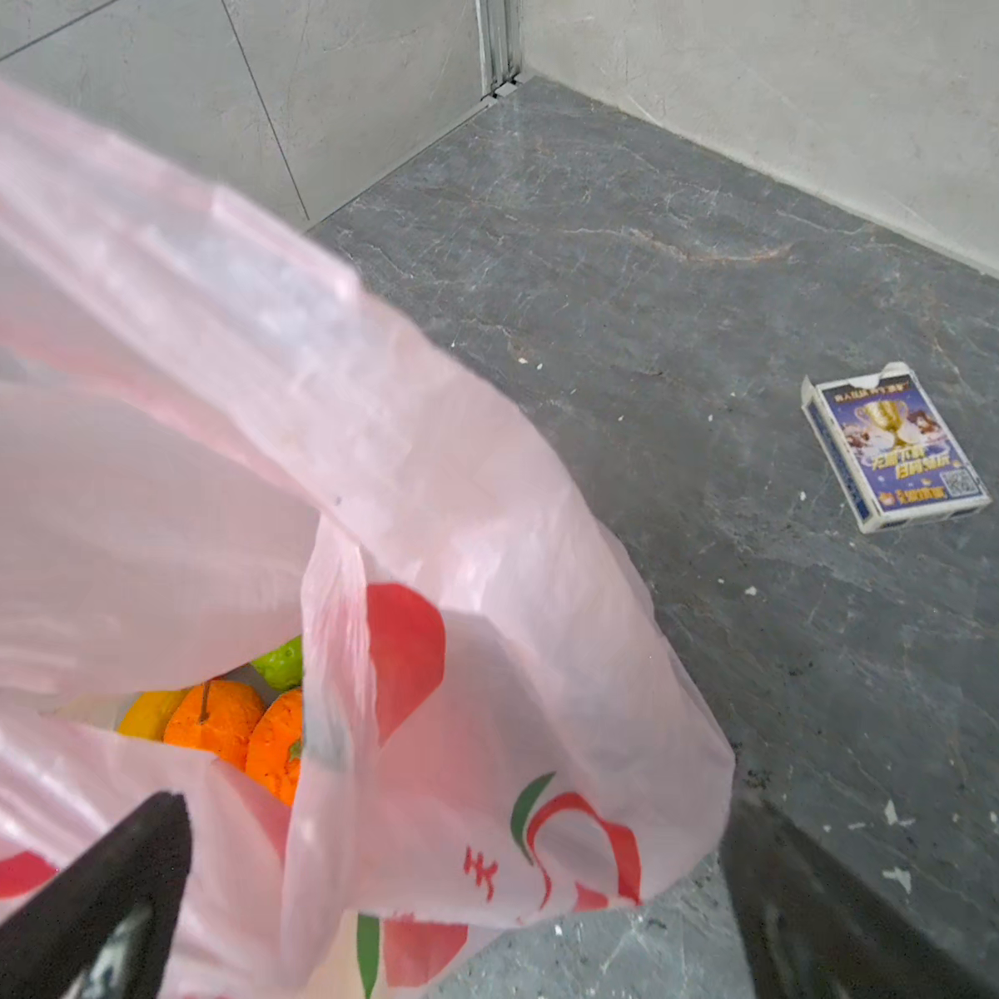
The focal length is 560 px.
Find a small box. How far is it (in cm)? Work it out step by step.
Position in the image: (907, 476)
Endpoints: (861, 377), (929, 521)
Apparent size = √((929 − 861)² + (521 − 377)²) = 159 px
Physical size ≈ 9.1 cm
Depth = focal length × physical size ÷ apparent size = 560 × 9.1 ÷ 159 = 32.1 cm
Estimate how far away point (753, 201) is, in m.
0.463
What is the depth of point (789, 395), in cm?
37.5
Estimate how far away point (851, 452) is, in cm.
32.9
